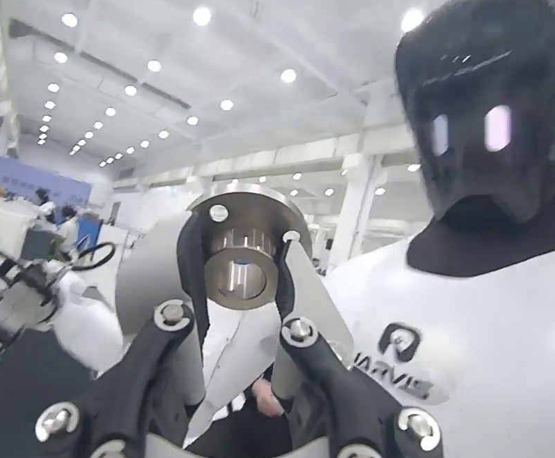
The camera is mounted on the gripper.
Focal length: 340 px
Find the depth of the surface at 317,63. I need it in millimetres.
4645 mm.

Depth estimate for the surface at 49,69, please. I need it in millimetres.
5897 mm.

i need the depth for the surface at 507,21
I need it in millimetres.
285 mm.

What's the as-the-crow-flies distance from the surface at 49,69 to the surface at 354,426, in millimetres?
7900 mm.

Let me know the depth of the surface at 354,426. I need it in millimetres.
68 mm.

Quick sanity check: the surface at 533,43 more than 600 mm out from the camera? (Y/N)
N.

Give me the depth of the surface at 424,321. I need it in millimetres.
282 mm.

